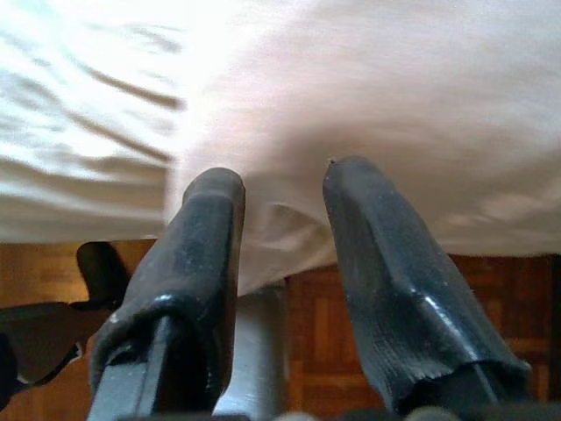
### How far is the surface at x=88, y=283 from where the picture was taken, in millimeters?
Estimated at 689 mm.

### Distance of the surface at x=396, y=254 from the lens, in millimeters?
Around 60 mm.

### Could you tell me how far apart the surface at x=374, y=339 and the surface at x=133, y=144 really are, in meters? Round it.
Estimated: 0.20 m.

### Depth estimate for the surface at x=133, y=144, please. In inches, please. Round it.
Maybe 9 in.

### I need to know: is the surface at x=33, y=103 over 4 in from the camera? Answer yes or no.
Yes.

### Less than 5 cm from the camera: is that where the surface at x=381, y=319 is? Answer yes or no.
No.

